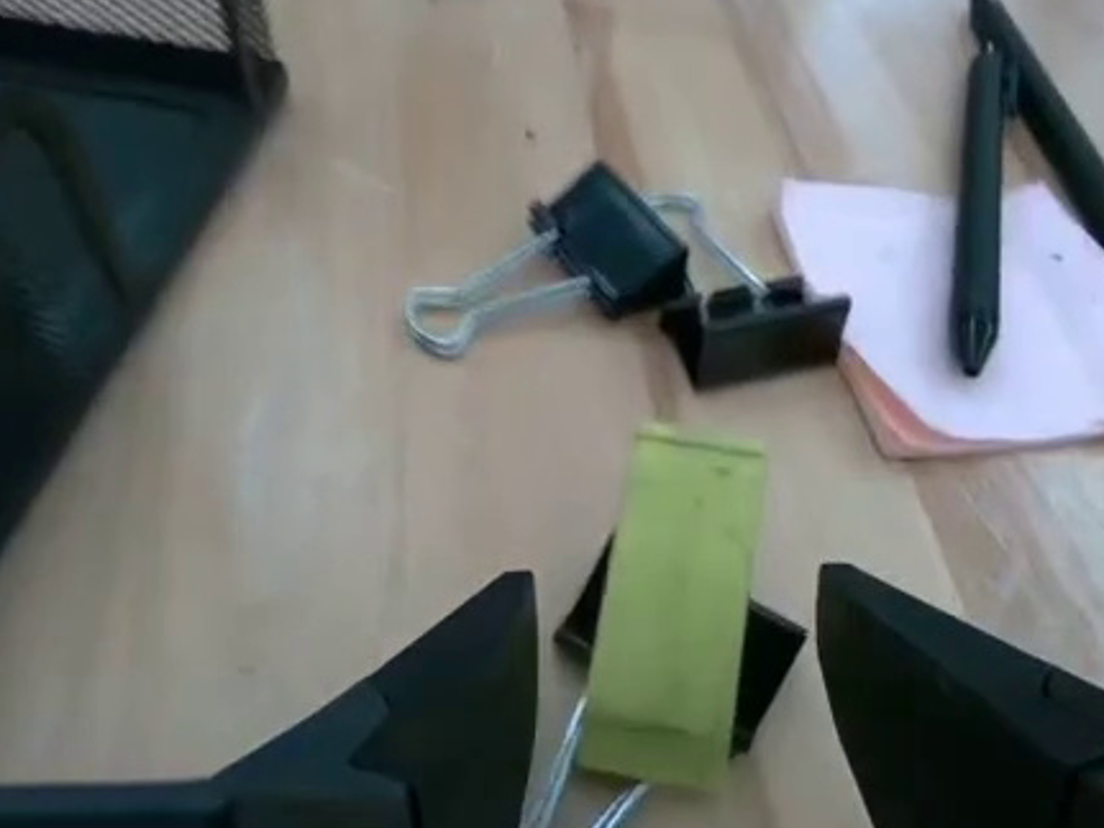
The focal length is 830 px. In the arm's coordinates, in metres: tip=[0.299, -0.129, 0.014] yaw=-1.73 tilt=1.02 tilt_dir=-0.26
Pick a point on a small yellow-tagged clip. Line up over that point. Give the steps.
Small yellow-tagged clip: pixel (669, 608)
Where the gripper would land: (668, 598)
Offset right in the picture ≈ 0.000 m
Offset up in the picture ≈ -0.001 m
Picture right, in the arm's axes = (cos(yaw), sin(yaw)) = (cos(-1.73), sin(-1.73)) = (-0.159, -0.987)
Picture up, in the arm's axes = (-sin(yaw), cos(yaw)) = (0.987, -0.159)
Move = offset right * picture right + offset up * picture up = 0.000 * (-0.159, -0.987) + (-0.001) * (0.987, -0.159) = (-0.001, 0.000) m
New position = tip + move = (0.299, -0.129) + (-0.001, 0.000) = (0.298, -0.129) m
Distance to move = sqrt((-0.001)^2 + 0.000^2) = 0.001 m
Lined up already (within 0.02 m)? 0.001 < 0.02, so yes
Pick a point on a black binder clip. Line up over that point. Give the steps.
Black binder clip: pixel (600, 237)
Where the gripper would land: (668, 598)
Offset right in the picture ≈ -0.007 m
Offset up in the picture ≈ 0.085 m
Picture right, in the arm's axes = (cos(yaw), sin(yaw)) = (cos(-1.73), sin(-1.73)) = (-0.159, -0.987)
Picture up, in the arm's axes = (-sin(yaw), cos(yaw)) = (0.987, -0.159)
Move = offset right * picture right + offset up * picture up = -0.007 * (-0.159, -0.987) + 0.085 * (0.987, -0.159) = (0.085, -0.007) m
New position = tip + move = (0.299, -0.129) + (0.085, -0.007) = (0.384, -0.136) m
Distance to move = sqrt(0.085^2 + (-0.007)^2) = 0.085 m
Lined up already (within 0.02 m)? 0.085 >= 0.02, so no
